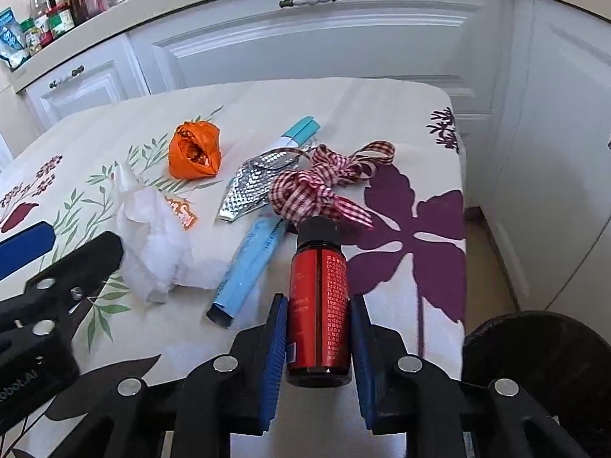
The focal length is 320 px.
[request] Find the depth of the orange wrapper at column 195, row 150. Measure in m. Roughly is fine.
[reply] ~0.22 m
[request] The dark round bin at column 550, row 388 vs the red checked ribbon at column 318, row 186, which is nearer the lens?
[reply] the red checked ribbon
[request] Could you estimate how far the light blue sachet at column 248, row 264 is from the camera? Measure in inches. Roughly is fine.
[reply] ~6 in
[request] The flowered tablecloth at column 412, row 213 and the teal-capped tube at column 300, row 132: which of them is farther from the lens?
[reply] the teal-capped tube
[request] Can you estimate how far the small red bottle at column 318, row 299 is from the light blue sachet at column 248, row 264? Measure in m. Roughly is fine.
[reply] ~0.05 m
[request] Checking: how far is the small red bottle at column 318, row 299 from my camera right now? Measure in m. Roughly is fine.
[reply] ~0.11 m
